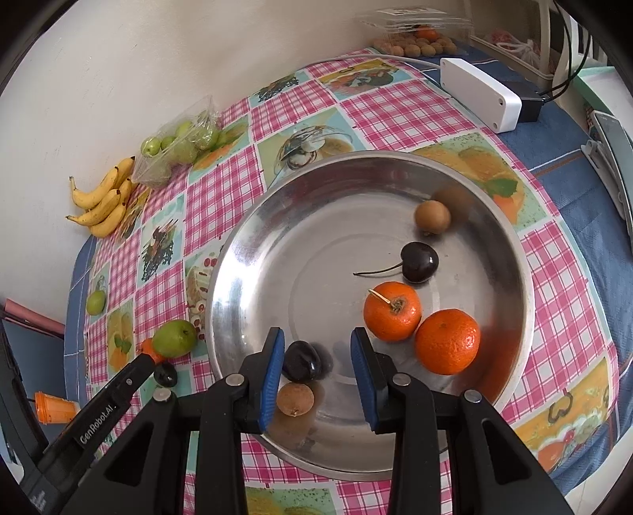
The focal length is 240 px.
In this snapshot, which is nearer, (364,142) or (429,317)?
(429,317)

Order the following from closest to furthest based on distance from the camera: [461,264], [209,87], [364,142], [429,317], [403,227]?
[429,317]
[461,264]
[403,227]
[364,142]
[209,87]

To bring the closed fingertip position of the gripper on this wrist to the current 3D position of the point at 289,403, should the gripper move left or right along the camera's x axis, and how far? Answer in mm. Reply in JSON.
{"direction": "left", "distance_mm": 18}

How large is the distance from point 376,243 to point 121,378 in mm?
215

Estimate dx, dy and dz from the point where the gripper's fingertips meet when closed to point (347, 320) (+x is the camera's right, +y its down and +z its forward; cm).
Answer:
(2.2, -0.2, 4.0)

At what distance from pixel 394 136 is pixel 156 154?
0.421 m

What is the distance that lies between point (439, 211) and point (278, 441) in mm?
187

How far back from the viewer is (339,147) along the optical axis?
8.97 inches

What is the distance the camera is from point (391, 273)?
6.64 inches

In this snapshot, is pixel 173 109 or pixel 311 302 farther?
pixel 173 109

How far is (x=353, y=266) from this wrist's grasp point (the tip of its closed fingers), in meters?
0.072

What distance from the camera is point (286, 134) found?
0.264 m

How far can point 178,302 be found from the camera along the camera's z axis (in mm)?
240

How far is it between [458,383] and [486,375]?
0.066 ft

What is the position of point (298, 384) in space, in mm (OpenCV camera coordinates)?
(-11, 75, 150)

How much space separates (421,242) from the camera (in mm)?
166

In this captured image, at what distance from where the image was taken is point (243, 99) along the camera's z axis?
359 millimetres

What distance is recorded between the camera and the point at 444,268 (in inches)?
6.07

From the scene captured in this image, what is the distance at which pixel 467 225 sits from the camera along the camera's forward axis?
0.478 feet

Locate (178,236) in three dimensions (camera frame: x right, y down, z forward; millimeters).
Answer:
(-180, -47, 280)

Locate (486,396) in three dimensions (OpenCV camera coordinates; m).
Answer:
(0.097, 0.070, 0.099)

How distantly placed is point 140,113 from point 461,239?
0.563 metres

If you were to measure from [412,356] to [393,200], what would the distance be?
11.9cm

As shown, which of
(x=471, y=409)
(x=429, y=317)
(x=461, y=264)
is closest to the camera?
(x=471, y=409)

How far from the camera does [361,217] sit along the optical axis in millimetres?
190

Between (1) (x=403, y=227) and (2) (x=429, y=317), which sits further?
(1) (x=403, y=227)

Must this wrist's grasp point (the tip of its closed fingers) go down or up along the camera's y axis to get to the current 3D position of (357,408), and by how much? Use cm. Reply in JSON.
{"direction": "down", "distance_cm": 5.6}
